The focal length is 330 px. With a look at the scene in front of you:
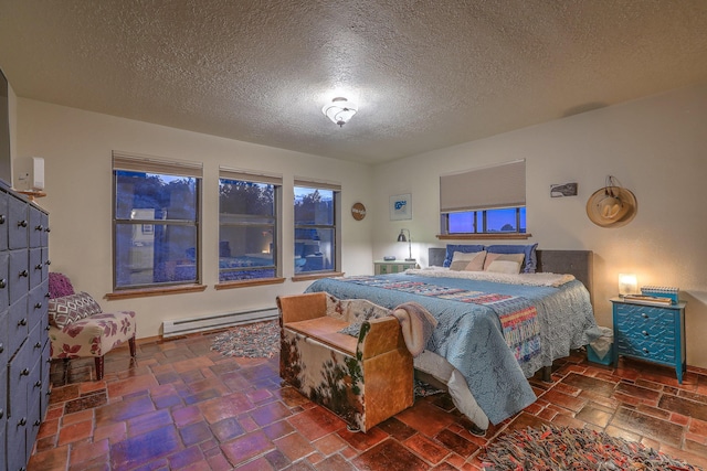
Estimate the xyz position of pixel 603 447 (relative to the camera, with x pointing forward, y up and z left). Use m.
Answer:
(1.82, -1.16, -1.36)

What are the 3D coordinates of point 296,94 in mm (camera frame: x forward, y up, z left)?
(3041, 1285, 517)

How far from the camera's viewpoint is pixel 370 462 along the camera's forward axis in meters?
1.74

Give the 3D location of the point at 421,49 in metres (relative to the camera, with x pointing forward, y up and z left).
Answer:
(2.32, 1.29, -0.47)

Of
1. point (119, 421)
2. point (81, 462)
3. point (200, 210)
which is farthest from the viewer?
point (200, 210)

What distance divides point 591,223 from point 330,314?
289 cm

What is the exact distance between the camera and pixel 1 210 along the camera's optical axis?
4.37 feet

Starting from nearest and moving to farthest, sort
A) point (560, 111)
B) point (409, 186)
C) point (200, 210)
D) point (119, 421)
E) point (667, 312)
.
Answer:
point (119, 421) < point (667, 312) < point (560, 111) < point (200, 210) < point (409, 186)

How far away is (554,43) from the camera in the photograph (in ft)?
7.45

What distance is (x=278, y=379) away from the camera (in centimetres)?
276

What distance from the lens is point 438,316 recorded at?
2195mm

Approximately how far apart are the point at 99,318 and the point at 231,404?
157 centimetres

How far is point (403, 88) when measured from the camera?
2.95m

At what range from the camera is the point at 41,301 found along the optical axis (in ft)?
6.95

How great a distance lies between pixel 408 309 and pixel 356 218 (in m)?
3.82

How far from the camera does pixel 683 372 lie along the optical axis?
9.47 ft

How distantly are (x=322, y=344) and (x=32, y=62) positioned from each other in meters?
2.97

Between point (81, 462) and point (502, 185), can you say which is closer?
point (81, 462)

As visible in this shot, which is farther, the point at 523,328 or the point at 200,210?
the point at 200,210

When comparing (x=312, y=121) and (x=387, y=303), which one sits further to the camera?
(x=312, y=121)

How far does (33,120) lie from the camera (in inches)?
126

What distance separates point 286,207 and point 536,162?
3365 millimetres

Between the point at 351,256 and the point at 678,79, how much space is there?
4419 millimetres
